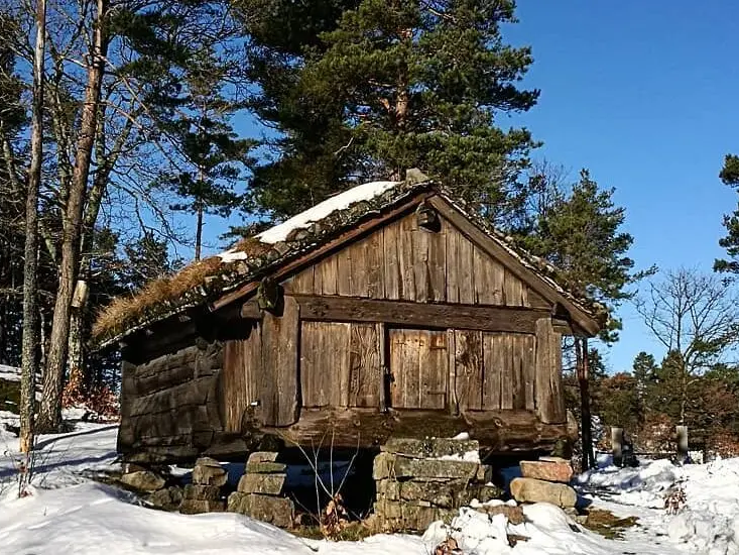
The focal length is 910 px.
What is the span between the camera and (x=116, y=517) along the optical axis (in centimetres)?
961

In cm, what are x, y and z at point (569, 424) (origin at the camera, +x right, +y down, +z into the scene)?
(288, 211, 1318)

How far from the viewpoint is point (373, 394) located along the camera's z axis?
39.3 feet

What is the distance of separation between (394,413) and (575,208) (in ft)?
74.2

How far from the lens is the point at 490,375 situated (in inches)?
503

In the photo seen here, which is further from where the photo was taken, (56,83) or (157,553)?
(56,83)

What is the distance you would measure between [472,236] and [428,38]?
35.6 ft

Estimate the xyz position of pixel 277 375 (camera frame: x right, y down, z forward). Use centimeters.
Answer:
(-114, 122, 1139)

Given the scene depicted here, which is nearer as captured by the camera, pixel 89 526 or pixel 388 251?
pixel 89 526

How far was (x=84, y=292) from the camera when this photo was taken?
79.5 feet

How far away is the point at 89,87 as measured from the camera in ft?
69.7

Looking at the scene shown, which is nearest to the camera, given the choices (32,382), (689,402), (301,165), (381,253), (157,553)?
(157,553)

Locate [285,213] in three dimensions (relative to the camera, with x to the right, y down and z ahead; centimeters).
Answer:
(-220, -169, 2407)

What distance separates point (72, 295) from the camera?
21098 millimetres

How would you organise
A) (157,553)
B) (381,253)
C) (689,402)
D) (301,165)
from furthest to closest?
(689,402), (301,165), (381,253), (157,553)

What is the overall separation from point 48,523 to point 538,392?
6841mm

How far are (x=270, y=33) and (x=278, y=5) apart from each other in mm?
897

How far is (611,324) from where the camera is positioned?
102 ft

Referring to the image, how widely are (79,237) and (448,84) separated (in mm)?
9355

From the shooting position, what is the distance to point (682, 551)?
35.8 ft

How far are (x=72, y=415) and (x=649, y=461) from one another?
1701cm

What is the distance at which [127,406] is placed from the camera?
15.1m

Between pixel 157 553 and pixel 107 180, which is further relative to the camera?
pixel 107 180
